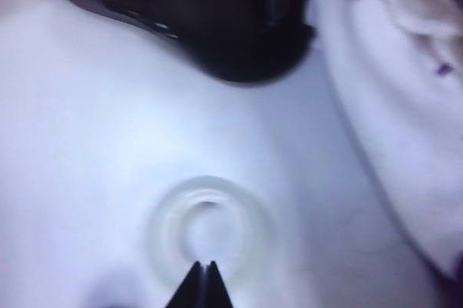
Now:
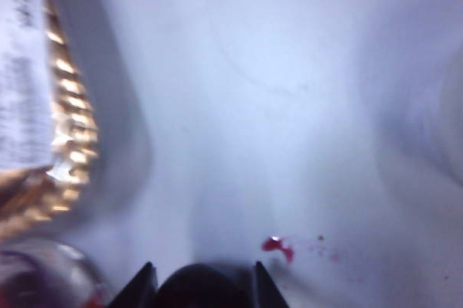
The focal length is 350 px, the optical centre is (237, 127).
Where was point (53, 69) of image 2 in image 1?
out of view
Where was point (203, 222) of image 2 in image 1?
out of view
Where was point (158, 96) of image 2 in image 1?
out of view
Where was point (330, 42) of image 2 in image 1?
[104, 193]
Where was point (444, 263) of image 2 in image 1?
out of view
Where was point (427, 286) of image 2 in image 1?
out of view
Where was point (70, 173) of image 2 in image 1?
out of view
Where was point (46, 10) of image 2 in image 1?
out of view
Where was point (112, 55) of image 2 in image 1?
out of view
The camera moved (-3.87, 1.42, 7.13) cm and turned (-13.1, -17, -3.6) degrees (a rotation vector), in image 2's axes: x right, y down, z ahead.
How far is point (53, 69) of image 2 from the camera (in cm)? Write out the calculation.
In image 1: out of view, so can't triangulate
Depth by eye ≈ 11.1 cm
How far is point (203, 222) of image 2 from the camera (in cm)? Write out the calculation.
In image 1: out of view, so can't triangulate
Depth by eye ≈ 11.9 cm
